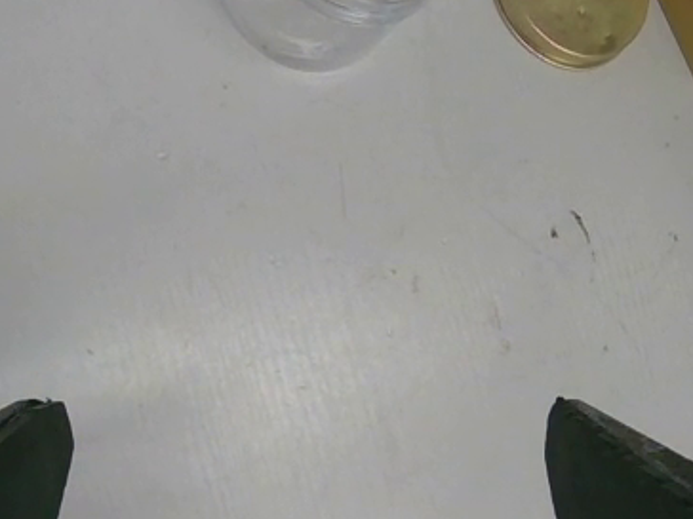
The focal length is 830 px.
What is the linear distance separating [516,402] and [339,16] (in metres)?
0.18

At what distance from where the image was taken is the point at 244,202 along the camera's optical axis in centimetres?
33.8

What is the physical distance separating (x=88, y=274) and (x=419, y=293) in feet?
0.46

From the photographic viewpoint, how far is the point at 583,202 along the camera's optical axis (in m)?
0.40

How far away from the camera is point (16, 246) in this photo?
0.30 metres

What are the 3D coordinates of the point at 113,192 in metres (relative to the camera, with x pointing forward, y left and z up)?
(0.320, 0.091, 0.026)

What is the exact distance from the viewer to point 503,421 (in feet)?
1.20

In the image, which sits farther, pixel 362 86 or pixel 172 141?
pixel 362 86

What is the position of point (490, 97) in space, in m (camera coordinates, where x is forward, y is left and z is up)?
(0.389, -0.066, 0.074)

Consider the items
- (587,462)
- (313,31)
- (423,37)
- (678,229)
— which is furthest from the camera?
(678,229)

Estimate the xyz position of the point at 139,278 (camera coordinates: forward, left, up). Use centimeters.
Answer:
(31.8, 8.0, -0.8)

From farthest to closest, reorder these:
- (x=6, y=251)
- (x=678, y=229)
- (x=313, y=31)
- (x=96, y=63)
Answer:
(x=678, y=229)
(x=313, y=31)
(x=96, y=63)
(x=6, y=251)

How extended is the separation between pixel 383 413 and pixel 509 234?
10.2 centimetres

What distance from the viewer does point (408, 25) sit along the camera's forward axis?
37.9 cm

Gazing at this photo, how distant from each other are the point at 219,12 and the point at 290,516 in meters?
0.21

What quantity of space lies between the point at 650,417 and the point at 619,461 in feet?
1.00

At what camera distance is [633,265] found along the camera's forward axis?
404 mm

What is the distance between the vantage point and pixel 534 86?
399 mm

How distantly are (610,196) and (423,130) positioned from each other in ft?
0.33

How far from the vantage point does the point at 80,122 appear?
0.32 meters

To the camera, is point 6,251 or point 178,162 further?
point 178,162

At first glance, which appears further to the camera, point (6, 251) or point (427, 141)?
point (427, 141)

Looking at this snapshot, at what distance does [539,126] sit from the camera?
0.40 m
